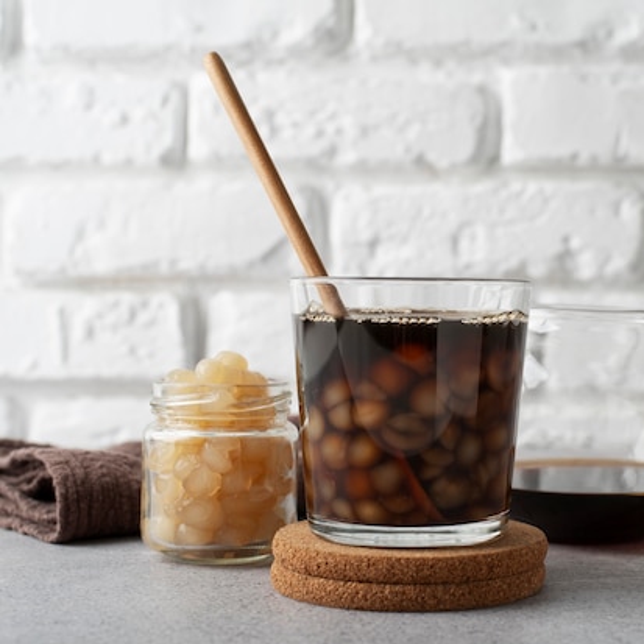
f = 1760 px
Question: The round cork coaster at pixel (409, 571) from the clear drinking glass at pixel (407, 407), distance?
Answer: 5.7 cm.

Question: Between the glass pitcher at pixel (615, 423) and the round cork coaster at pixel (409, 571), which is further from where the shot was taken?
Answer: The glass pitcher.

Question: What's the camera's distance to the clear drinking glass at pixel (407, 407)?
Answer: 62.1 cm.

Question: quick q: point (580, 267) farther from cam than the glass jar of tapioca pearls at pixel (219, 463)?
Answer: Yes.

